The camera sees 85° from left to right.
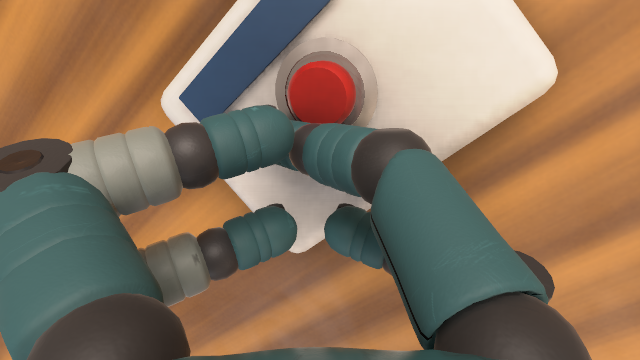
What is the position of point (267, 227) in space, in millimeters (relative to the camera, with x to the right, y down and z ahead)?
(-16, 15, 108)

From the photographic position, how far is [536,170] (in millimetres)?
140

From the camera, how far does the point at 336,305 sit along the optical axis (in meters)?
0.190

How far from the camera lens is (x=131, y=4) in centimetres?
15.9

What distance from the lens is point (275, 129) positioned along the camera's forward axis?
86 mm

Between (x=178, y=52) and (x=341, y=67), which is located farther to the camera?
(x=178, y=52)

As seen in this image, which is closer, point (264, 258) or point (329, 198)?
point (264, 258)

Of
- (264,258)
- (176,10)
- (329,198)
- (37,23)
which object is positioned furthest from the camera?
(37,23)

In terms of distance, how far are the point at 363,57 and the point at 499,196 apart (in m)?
0.085

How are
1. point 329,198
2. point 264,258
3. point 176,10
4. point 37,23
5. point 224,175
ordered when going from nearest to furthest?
point 224,175, point 264,258, point 329,198, point 176,10, point 37,23

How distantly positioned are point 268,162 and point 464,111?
65 millimetres

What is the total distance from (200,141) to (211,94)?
0.057m

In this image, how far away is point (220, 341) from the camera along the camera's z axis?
22.6 centimetres

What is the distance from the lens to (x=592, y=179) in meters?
0.136

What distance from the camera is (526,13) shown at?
12.2cm

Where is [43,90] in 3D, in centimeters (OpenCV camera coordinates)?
(-15.0, -4.9, 19.0)

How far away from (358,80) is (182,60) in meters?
0.093

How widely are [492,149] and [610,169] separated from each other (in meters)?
0.042

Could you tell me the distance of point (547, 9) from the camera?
0.120 meters

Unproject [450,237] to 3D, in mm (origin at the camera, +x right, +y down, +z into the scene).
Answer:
(20, 9, 54)

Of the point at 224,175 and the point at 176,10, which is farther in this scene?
the point at 176,10

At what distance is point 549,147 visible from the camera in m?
0.136
